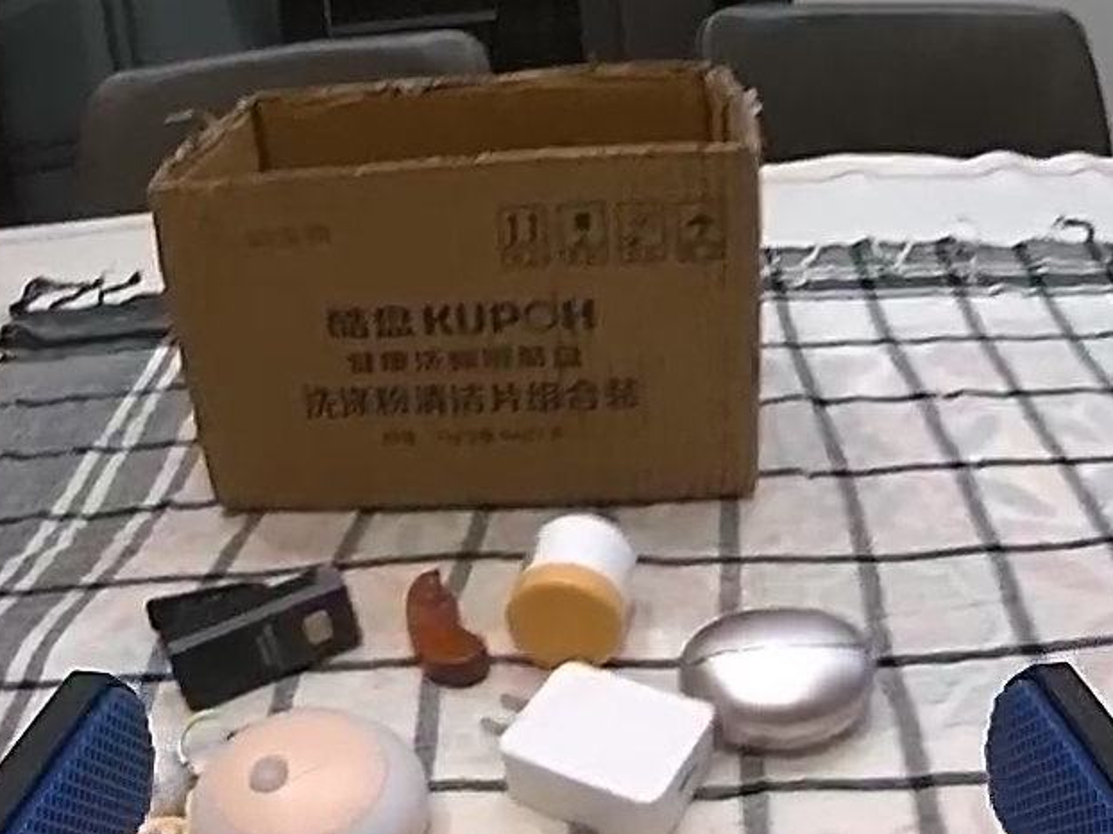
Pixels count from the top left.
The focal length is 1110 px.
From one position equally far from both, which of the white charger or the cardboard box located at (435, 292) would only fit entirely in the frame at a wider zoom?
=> The cardboard box
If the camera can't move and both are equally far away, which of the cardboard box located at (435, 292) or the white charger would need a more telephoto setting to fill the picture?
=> The white charger
